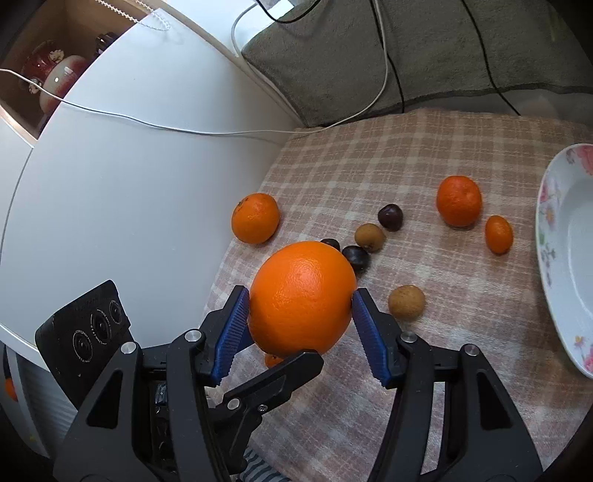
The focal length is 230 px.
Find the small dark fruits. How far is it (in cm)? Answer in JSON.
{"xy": [390, 217], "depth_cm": 19.5}
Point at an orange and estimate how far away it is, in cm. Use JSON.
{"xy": [302, 297], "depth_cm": 10.9}
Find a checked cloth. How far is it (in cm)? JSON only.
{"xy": [371, 167], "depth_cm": 25.3}
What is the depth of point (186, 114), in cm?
29.2
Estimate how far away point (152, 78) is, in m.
0.237
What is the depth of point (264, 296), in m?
0.115
